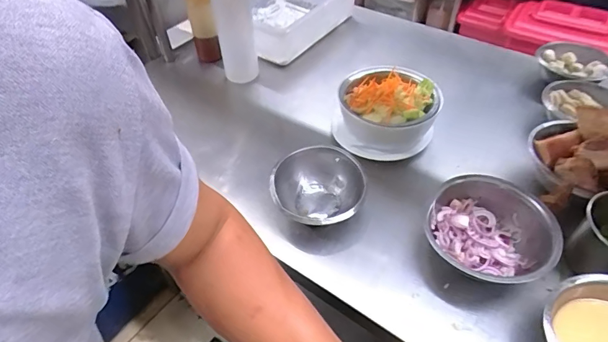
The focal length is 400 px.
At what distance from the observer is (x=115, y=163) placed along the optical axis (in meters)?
0.222

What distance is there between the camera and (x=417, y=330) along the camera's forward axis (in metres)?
0.517

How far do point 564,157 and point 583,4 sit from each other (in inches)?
59.22

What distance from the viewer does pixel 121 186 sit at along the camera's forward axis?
232 millimetres

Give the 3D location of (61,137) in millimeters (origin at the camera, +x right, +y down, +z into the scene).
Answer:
(-117, -16, 191)

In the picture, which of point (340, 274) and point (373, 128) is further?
point (373, 128)

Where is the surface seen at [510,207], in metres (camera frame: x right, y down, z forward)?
(0.307, 0.055, 0.588)

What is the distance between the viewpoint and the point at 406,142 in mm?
682

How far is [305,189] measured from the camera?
66.5 cm

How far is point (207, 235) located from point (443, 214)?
0.358 metres

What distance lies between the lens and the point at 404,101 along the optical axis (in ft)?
2.331

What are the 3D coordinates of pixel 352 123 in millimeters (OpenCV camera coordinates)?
(91, -88, 736)

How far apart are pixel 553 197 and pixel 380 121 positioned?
0.286 meters

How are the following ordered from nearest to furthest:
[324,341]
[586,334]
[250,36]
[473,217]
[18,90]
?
1. [18,90]
2. [324,341]
3. [586,334]
4. [473,217]
5. [250,36]

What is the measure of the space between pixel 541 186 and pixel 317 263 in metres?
0.390

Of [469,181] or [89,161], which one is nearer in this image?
[89,161]

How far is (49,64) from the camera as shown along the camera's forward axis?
182 millimetres

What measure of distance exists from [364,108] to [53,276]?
57.9 centimetres

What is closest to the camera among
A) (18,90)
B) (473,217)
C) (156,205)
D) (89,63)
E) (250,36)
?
(18,90)

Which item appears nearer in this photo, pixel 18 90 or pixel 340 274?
pixel 18 90

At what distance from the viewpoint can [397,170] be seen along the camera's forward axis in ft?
2.306

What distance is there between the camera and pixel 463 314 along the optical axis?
0.531 metres

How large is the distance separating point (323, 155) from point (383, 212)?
0.449ft
